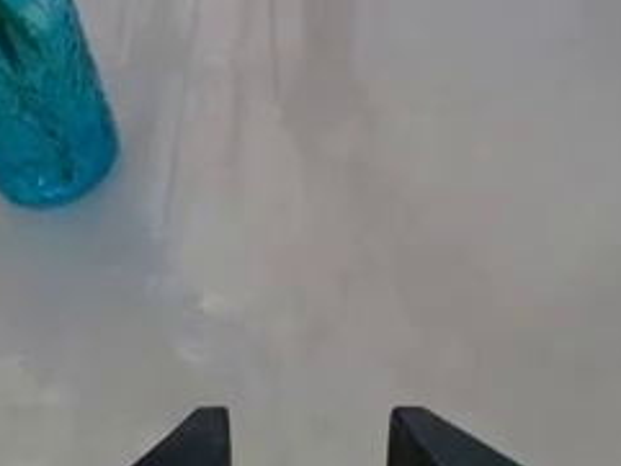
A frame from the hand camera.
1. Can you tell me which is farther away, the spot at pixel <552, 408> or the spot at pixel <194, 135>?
The spot at pixel <194, 135>
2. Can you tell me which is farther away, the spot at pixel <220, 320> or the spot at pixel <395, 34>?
The spot at pixel <395, 34>
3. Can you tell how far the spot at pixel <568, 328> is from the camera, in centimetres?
About 33 cm
